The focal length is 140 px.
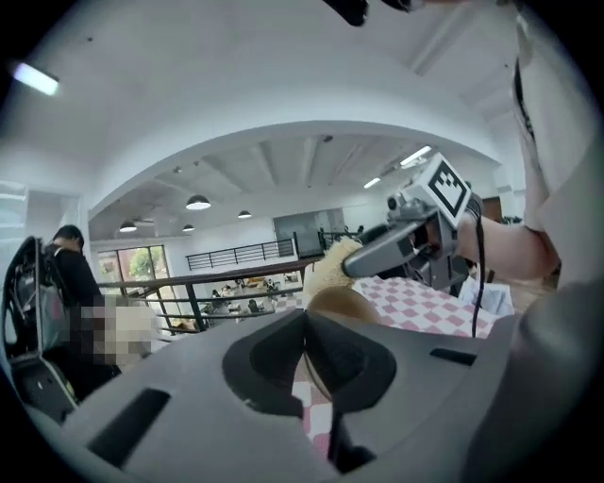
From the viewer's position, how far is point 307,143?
3.739 metres

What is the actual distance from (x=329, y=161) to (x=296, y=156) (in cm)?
129.3

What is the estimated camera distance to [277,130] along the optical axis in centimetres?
106.9

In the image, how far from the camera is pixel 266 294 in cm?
115.1

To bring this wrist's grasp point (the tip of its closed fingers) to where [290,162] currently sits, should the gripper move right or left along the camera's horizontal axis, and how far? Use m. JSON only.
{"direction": "left", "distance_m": 0.433}

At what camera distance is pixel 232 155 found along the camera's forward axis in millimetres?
3569

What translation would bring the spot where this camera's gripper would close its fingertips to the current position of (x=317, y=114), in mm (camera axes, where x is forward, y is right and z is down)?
(895, 127, -1141)

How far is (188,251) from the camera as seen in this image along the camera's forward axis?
6.364m

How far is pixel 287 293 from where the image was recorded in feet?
3.956

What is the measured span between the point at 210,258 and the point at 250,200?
359.1 centimetres

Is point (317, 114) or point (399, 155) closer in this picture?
point (317, 114)

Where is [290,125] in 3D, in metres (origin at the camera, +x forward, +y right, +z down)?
(1.035, -0.102, -0.976)

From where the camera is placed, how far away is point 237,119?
0.964 meters

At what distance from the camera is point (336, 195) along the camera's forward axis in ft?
23.491

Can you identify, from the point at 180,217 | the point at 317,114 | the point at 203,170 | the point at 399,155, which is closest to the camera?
the point at 317,114

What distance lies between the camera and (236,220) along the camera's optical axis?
6540 mm

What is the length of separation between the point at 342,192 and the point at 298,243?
3.515 meters

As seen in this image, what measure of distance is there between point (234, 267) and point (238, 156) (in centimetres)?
520.2

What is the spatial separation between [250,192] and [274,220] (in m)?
1.773

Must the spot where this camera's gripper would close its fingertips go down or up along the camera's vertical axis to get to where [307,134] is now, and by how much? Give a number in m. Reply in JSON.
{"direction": "up", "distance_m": 1.055}

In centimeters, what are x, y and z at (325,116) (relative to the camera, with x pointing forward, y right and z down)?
(101.0, 20.1, -107.3)

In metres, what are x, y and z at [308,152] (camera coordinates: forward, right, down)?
(4.104, 0.192, -2.756)

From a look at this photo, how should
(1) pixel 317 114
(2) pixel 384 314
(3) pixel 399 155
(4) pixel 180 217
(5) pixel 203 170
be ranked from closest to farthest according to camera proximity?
(2) pixel 384 314 < (1) pixel 317 114 < (5) pixel 203 170 < (3) pixel 399 155 < (4) pixel 180 217

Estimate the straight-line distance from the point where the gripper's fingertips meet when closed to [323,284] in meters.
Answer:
0.059

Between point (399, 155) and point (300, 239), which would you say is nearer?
point (399, 155)

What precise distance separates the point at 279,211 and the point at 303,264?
19.850 feet

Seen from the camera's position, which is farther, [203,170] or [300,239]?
[300,239]
